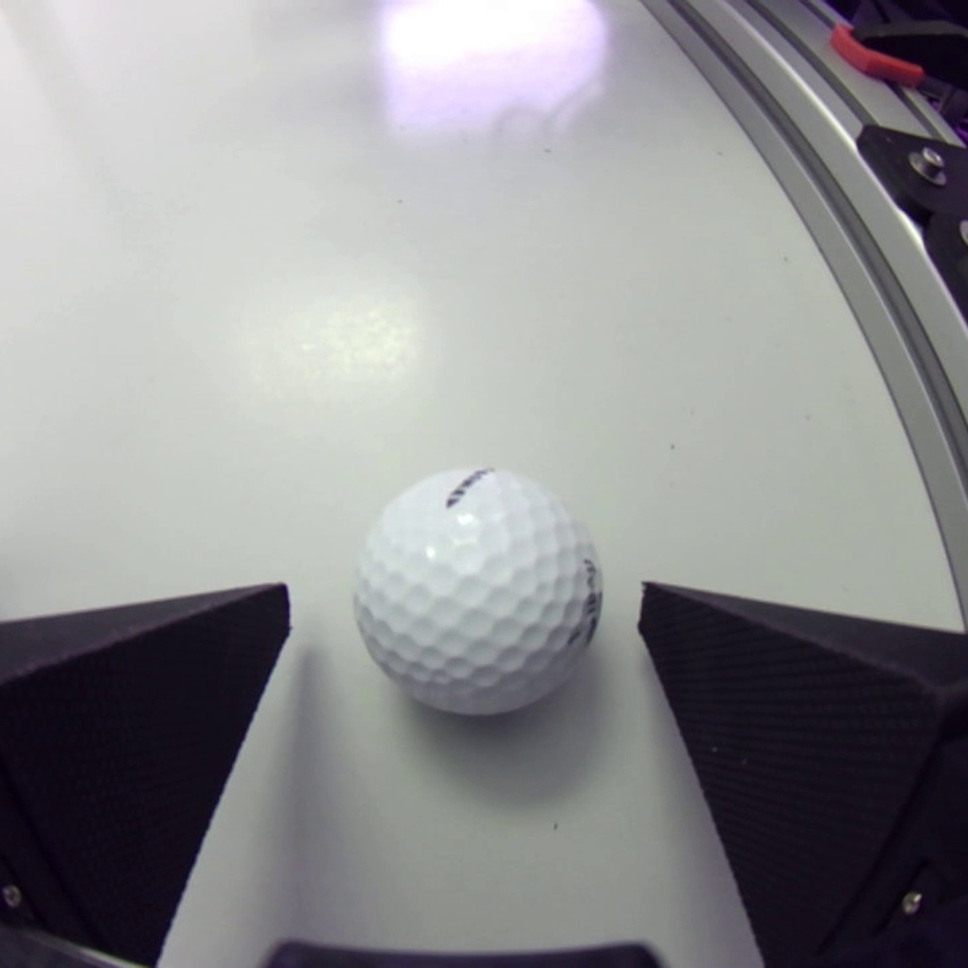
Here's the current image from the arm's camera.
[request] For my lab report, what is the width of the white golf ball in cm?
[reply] Approximately 4.0 cm.
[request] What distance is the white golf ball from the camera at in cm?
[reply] Looks like 8.8 cm.
